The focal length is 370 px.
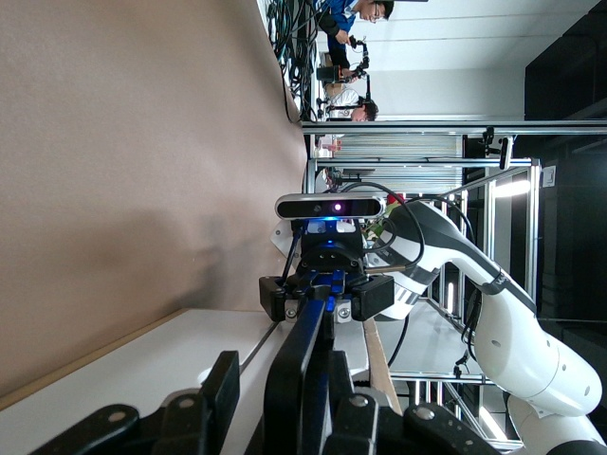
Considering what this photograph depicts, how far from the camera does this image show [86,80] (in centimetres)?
25.2

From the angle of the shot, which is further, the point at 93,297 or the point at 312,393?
the point at 93,297

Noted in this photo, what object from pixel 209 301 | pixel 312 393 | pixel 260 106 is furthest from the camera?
pixel 260 106

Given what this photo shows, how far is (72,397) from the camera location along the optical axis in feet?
0.651

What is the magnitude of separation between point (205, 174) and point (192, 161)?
0.045 metres

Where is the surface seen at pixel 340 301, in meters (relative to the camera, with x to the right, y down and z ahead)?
(0.028, 0.058, 0.303)

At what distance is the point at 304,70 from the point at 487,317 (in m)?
0.981

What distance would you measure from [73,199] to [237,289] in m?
0.393

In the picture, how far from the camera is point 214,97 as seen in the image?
1.632 ft

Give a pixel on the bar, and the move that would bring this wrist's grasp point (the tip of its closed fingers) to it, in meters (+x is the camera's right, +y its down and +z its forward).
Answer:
[303,366], offset (0.009, -0.011, -0.025)

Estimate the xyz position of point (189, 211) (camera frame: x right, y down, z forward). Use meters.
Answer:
(-0.135, -0.023, 0.423)

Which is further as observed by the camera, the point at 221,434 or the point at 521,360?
the point at 521,360

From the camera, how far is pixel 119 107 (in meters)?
0.290

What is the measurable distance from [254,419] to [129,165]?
230mm

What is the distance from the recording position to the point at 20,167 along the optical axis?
0.664 feet

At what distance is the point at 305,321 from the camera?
191mm

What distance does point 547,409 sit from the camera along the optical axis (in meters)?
0.560

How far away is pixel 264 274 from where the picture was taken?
2.675 ft
